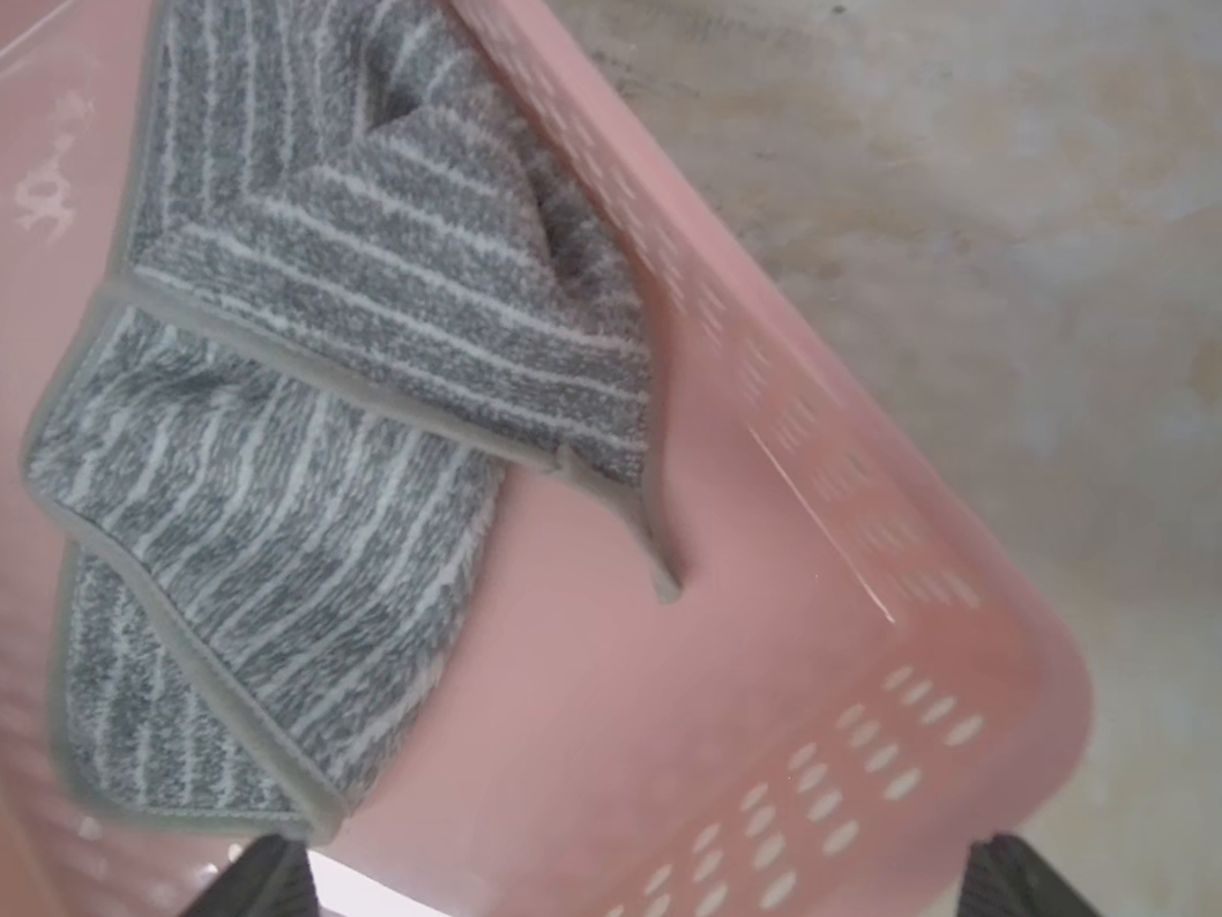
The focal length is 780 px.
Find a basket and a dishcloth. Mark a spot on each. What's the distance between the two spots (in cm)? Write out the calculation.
Basket: at (767, 343), depth ≈ 14.6 cm
Dishcloth: at (308, 416), depth ≈ 20.9 cm
Offset across the image ≈ 11.6 cm
Depth offset = 20.9 - 14.6 = 6.3 cm
Distance = √(offset across the image² + depth offset²) = √(11.6² + 6.3²) = 13.2 cm
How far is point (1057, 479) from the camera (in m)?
0.214
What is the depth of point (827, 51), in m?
0.235
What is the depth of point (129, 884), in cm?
21.4
